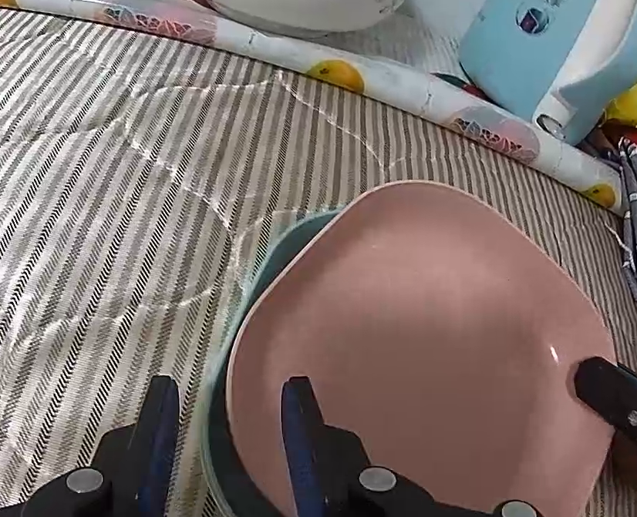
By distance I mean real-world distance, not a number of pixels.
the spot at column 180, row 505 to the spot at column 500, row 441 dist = 12 cm
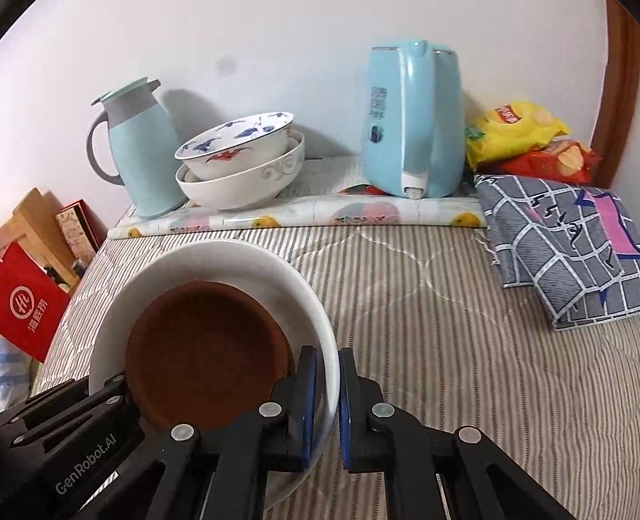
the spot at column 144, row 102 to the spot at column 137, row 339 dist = 42 cm
